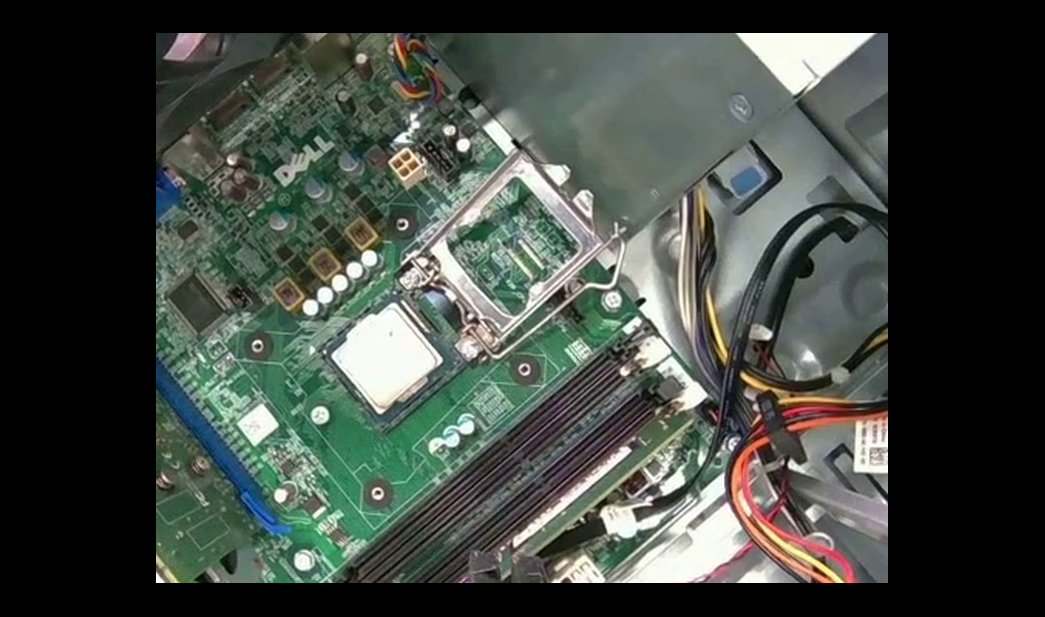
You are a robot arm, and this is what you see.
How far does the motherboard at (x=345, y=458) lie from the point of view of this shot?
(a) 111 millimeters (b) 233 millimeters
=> (b)
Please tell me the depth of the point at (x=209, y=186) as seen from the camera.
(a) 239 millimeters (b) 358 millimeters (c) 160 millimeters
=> (a)
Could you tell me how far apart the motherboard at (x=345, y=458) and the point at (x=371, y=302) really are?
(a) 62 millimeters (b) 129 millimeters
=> (a)
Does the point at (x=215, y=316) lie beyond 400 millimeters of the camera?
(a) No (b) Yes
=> (a)
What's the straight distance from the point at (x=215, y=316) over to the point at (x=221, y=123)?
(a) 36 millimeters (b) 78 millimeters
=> (b)
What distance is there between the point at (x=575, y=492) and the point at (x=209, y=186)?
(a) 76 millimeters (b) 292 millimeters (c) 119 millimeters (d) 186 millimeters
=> (d)
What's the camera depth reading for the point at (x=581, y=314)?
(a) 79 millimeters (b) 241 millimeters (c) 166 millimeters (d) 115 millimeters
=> (b)
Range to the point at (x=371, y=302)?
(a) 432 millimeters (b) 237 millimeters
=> (b)
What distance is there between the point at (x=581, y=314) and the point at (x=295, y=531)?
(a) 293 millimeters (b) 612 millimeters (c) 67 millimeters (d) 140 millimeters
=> (d)
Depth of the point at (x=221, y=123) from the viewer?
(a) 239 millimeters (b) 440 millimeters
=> (a)
